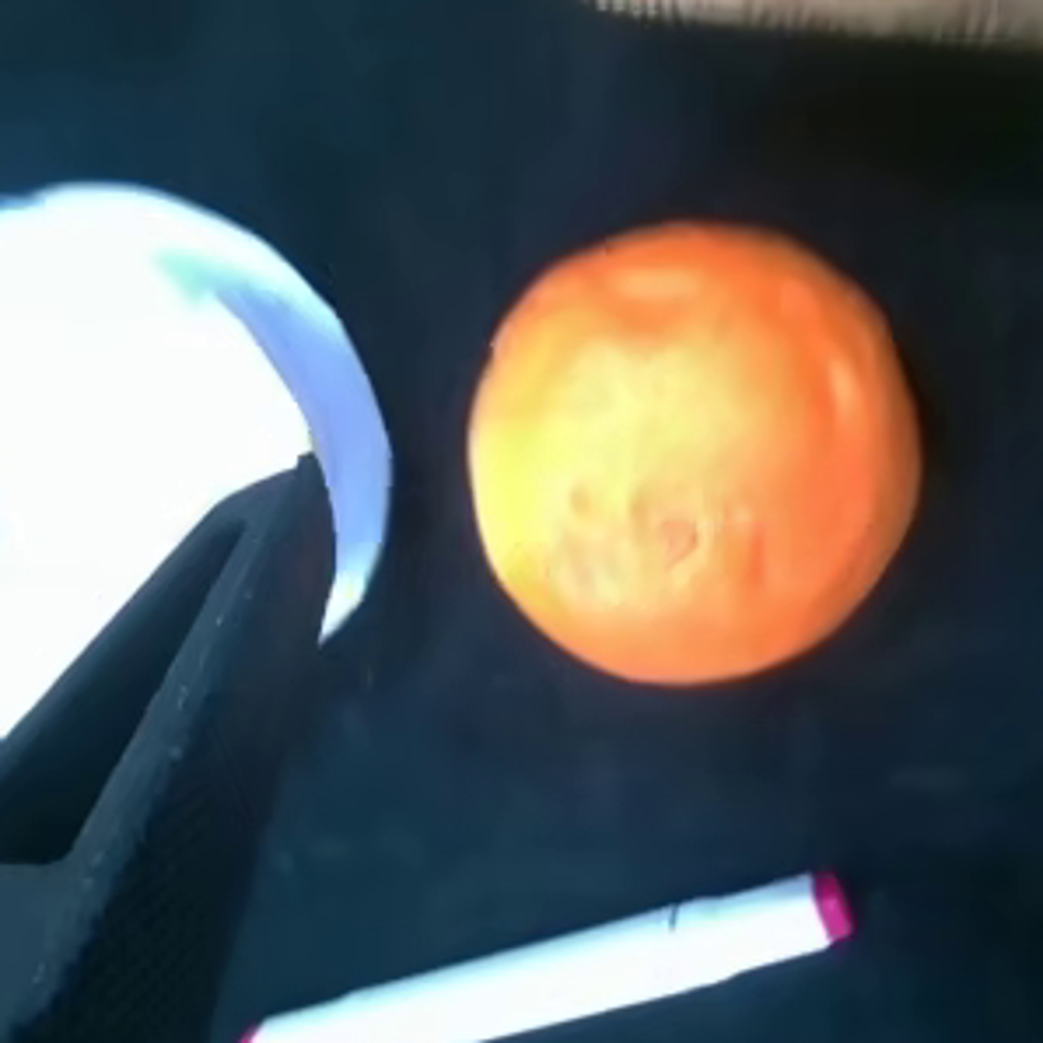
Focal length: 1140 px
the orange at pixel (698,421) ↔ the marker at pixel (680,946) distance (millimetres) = 141
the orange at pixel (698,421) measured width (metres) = 0.066
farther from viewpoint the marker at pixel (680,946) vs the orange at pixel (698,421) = marker
